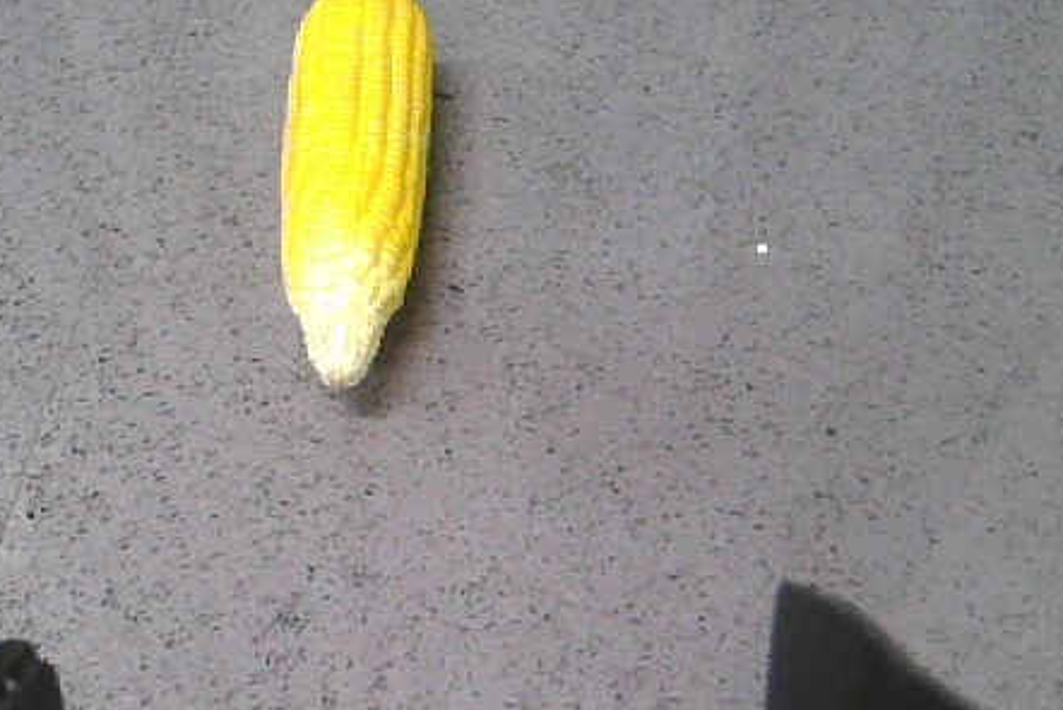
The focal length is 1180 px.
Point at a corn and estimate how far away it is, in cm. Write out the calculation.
Pixel: (361, 83)
Edges: (283, 177), (424, 189)
Apparent size = √((424 - 283)² + (189 - 177)²) = 142 px
Real size ≈ 4.5 cm
Distance = focal length × real size / apparent size = 1180 × 4.5 / 142 = 37.4 cm
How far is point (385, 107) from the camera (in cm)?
39.1
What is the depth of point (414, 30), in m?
0.423
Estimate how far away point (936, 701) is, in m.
0.094
